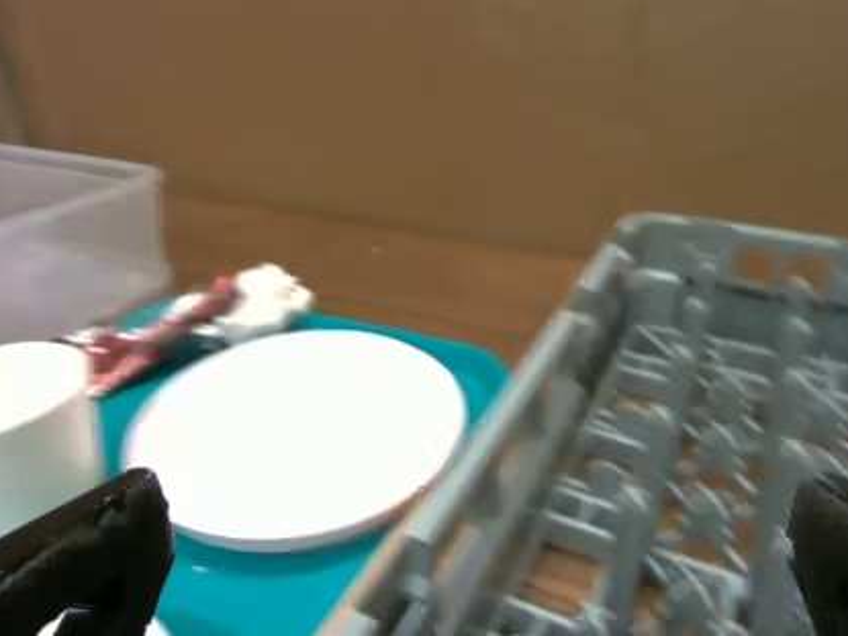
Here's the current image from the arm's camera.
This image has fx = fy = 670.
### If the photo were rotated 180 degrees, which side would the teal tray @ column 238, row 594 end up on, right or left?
right

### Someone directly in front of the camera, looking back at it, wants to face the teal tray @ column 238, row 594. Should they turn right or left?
right

